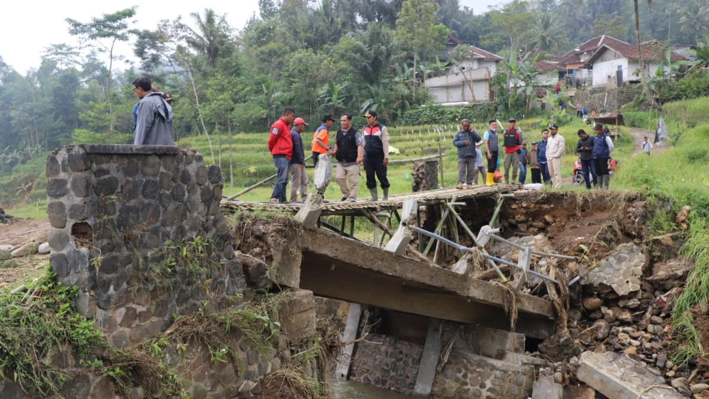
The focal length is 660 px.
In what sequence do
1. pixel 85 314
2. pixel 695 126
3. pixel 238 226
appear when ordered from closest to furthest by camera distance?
pixel 85 314, pixel 238 226, pixel 695 126

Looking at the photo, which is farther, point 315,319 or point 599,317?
point 599,317

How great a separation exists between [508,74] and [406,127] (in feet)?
21.8

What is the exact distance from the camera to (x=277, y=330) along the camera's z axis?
21.8ft

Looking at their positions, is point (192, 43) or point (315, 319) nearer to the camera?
point (315, 319)

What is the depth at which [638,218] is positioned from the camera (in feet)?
43.7

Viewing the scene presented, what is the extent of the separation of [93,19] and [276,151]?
98.1 feet

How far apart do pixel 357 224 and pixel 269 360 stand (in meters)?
11.5

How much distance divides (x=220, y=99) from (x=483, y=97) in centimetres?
1920

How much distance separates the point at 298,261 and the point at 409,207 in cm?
161

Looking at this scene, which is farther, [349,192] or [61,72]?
[61,72]

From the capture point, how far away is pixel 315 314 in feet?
23.7

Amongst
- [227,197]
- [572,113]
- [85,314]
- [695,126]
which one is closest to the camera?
[85,314]

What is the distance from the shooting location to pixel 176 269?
582cm

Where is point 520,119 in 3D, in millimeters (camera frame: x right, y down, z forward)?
(9291, -4456, 36625)

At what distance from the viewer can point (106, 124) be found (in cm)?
3250

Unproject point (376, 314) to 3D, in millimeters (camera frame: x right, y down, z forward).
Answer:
(439, 2280, 12977)

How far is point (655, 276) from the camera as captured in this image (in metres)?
12.3

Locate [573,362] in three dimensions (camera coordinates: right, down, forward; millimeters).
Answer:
(3759, 2790, 11258)

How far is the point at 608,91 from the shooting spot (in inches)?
1563

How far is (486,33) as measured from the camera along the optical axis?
63906 millimetres

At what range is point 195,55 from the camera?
3669 centimetres

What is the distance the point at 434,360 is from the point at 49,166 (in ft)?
27.7
